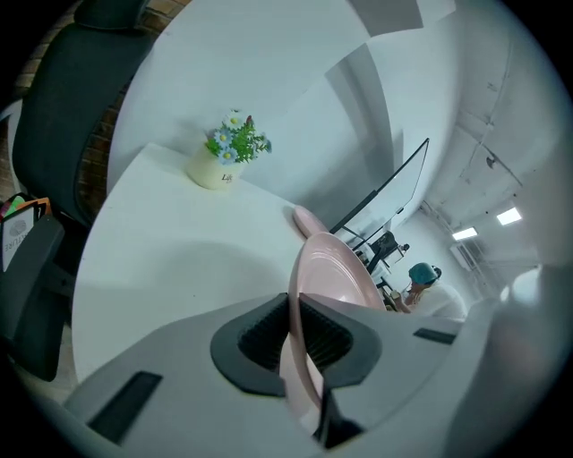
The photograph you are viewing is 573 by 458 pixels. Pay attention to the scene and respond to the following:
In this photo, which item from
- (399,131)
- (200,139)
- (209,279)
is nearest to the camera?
(209,279)

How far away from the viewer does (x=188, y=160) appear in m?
0.29

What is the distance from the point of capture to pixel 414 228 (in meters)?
3.45

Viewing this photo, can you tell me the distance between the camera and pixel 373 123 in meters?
0.67

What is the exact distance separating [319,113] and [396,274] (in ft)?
13.96

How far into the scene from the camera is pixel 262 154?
593mm

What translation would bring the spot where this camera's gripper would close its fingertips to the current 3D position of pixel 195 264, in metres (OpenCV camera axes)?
(-0.132, -0.006, 0.046)

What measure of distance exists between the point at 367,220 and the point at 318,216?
0.46 metres

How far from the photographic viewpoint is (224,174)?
0.28 metres

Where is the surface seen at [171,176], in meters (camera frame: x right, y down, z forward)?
(-0.244, -0.109, 0.217)

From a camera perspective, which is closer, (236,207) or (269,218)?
(236,207)

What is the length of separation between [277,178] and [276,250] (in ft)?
1.83

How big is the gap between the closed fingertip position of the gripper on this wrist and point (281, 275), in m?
0.16

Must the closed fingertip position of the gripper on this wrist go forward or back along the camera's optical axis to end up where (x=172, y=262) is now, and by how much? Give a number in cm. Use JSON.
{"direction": "forward", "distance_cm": 2.3}

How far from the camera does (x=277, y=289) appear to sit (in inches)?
8.98

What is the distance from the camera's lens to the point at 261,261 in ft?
0.82

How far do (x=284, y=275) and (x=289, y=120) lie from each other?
643 millimetres

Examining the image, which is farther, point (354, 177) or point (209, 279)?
point (354, 177)

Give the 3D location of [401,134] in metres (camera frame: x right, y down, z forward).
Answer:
(0.768, -0.648, 0.645)

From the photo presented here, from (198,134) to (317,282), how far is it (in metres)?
0.45

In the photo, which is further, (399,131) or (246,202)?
(399,131)

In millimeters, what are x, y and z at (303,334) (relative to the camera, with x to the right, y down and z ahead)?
(12, 85, 92)

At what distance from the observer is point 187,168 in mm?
251

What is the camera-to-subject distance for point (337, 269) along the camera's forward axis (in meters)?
0.18

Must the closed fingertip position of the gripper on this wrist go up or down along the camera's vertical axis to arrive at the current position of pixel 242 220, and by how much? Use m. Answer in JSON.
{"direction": "up", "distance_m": 0.073}

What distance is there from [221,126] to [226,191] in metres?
0.17

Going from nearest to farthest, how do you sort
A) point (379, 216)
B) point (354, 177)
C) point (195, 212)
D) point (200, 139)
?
point (195, 212) → point (200, 139) → point (354, 177) → point (379, 216)
